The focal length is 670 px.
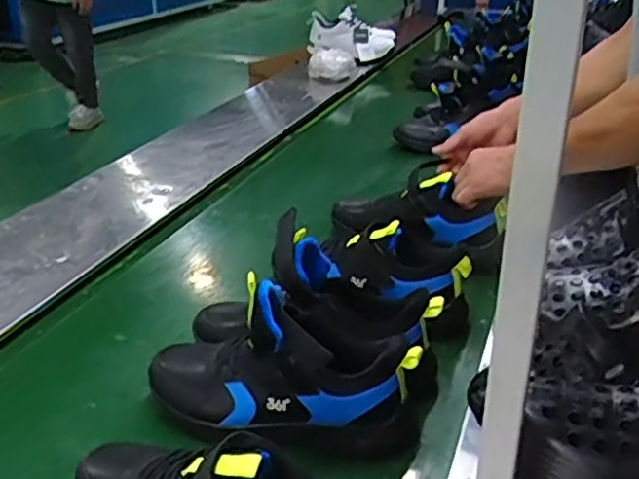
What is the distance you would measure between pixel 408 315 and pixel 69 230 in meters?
0.616

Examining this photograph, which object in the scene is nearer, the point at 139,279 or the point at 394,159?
the point at 139,279

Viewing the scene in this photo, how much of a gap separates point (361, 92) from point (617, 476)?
2.001 m

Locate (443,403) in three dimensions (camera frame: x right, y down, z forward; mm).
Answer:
(145, 192, 786)

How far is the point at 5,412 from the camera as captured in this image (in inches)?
29.43

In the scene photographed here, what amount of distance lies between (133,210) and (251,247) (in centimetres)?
23.0

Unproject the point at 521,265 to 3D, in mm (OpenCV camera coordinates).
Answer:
(98, 13, 326)

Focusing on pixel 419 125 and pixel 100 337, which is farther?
pixel 419 125

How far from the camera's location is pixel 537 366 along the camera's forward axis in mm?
536

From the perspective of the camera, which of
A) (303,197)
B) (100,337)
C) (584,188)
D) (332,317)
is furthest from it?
(303,197)

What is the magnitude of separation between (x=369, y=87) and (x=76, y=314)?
1.645m

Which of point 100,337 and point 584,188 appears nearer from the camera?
point 100,337

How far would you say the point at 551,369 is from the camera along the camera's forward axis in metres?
0.522

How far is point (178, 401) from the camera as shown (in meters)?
0.701

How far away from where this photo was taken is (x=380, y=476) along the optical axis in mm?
661

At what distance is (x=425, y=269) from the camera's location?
86.0cm

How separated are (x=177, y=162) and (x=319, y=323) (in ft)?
2.679

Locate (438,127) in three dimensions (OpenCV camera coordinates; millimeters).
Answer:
(286, -270, 1612)

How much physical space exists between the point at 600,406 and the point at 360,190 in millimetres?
1015

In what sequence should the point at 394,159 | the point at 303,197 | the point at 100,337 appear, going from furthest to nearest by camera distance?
the point at 394,159
the point at 303,197
the point at 100,337

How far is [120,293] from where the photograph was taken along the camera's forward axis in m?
0.918

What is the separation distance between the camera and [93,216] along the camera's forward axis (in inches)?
44.11

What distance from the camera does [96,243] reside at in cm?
102.9
